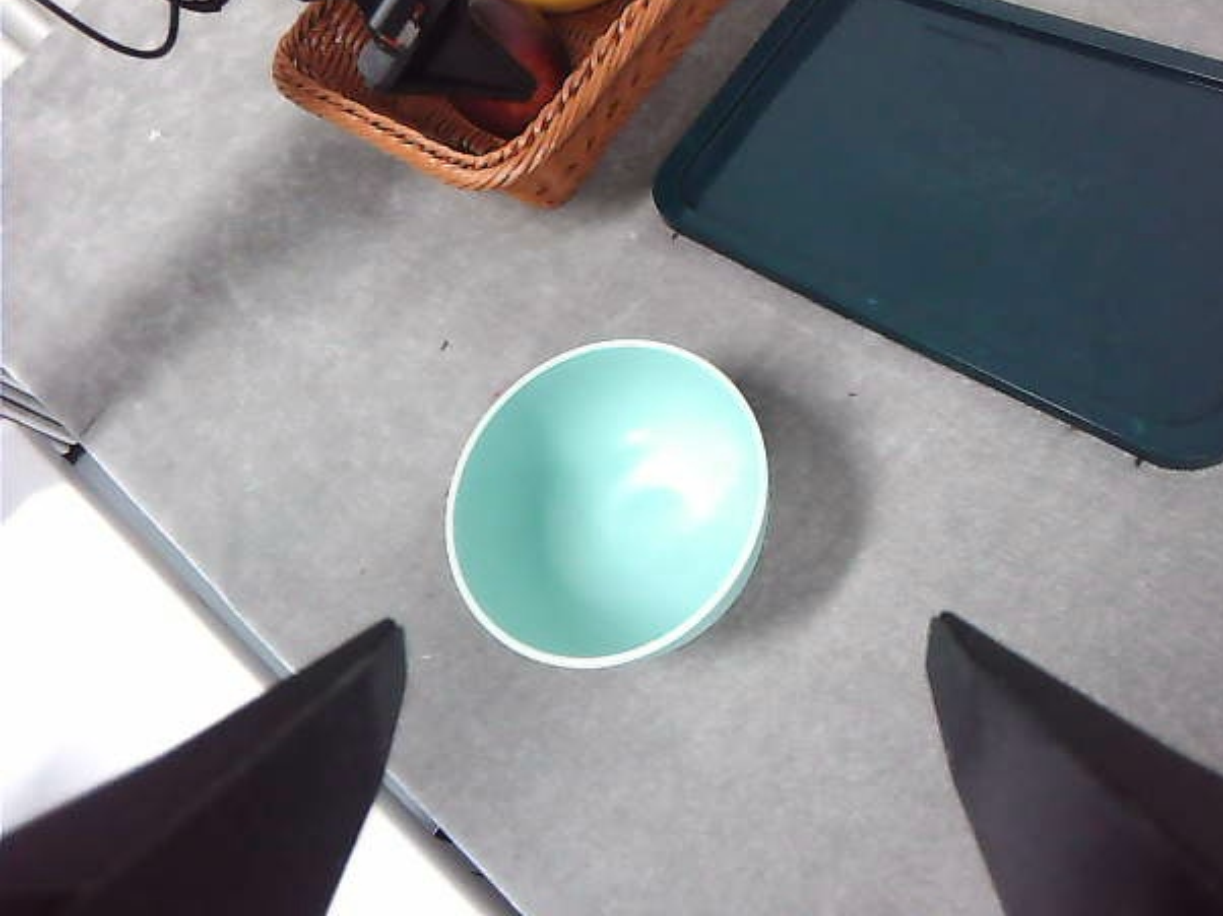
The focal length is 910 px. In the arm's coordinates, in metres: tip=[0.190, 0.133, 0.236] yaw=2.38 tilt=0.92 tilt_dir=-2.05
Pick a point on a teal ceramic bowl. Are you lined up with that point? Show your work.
Teal ceramic bowl: at (608, 502)
Spot straight below the gripper: (887, 815)
Error right in the picture ≈ -0.098 m
Error up in the picture ≈ 0.120 m
Picture right, in the arm's axes = (cos(yaw), sin(yaw)) = (cos(2.38), sin(2.38)) = (-0.724, 0.690)
Picture up, in the arm's axes = (-sin(yaw), cos(yaw)) = (-0.690, -0.724)
Move = error right × picture right + error up × picture up = -0.098 × (-0.724, 0.690) + 0.120 × (-0.690, -0.724) = (-0.012, -0.154) m
Target = tip + move = (0.190, 0.133) + (-0.012, -0.154) = (0.178, -0.021) m
Length of the move = √((-0.012)² + (-0.154)²) = 0.154 m
Lined up (within 0.02 m)? 0.154 ≥ 0.02, so no
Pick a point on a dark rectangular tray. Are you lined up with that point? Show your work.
Dark rectangular tray: at (994, 195)
Spot straight below the gripper: (887, 815)
Error right in the picture ≈ 0.071 m
Error up in the picture ≈ 0.233 m
Picture right, in the arm's axes = (cos(yaw), sin(yaw)) = (cos(2.38), sin(2.38)) = (-0.724, 0.690)
Picture up, in the arm's axes = (-sin(yaw), cos(yaw)) = (-0.690, -0.724)
Move = error right × picture right + error up × picture up = 0.071 × (-0.724, 0.690) + 0.233 × (-0.690, -0.724) = (-0.212, -0.120) m
Target = tip + move = (0.190, 0.133) + (-0.212, -0.120) = (-0.022, 0.013) m
Length of the move = √((-0.212)² + (-0.120)²) = 0.244 m
Lined up (within 0.02 m)? 0.244 ≥ 0.02, so no
